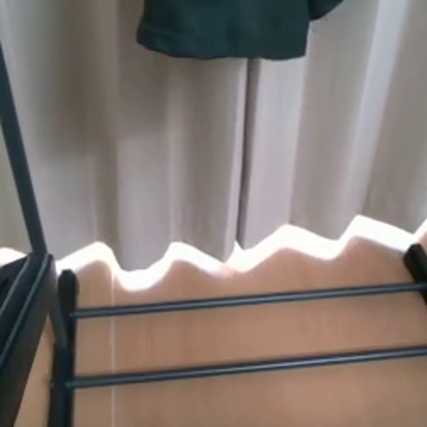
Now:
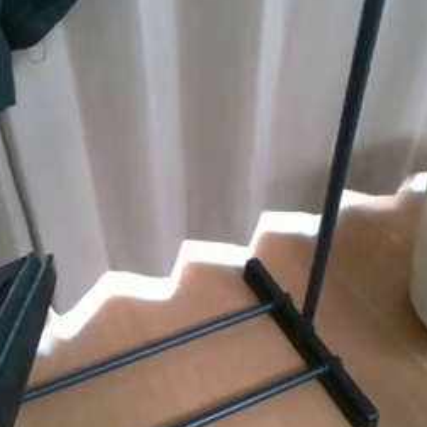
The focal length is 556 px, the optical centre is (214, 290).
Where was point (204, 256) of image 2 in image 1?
[371, 233]
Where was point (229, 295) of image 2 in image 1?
[386, 269]
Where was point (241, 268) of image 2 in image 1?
[403, 250]
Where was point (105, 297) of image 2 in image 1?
[279, 246]
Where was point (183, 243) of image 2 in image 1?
[356, 217]
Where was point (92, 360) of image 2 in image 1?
[259, 292]
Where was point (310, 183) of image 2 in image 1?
out of view
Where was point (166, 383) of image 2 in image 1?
[318, 325]
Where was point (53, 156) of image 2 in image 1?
[277, 115]
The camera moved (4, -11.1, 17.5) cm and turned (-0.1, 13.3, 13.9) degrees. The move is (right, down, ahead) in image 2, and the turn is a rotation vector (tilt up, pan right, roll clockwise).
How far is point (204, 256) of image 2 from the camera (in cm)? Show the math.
Same point in image 1: (371, 233)
Lens distortion: small
Without the rotation = (371, 233) rotated by (0.1, -13.3, -13.9) degrees = (222, 214)
Parallax in y = 214 − 256 = -42 px
Pixels from centre = 214 − 290 = -76 px
Depth = (focal length × move down − pixels from centre × move ahead) ÷ parallax = (556 × (-11.1) − (-76) × 17.5) ÷ (-42) = (-6171.6 − (-1330)) ÷ (-42) = -4841.6 ÷ (-42) = 115.3 cm
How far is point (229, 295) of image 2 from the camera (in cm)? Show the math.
Same point in image 1: (386, 269)
Lens distortion: small
Without the rotation = (386, 269) rotated by (0.1, -13.3, -13.9) degrees = (243, 245)
Parallax in y = 245 − 295 = -50 px
Pixels from centre = 245 − 290 = -45 px
Depth = (focal length × move down − pixels from centre × move ahead) ÷ parallax = (556 × (-11.1) − (-45) × 17.5) ÷ (-50) = (-6171.6 − (-787.5)) ÷ (-50) = -5384.1 ÷ (-50) = 107.7 cm
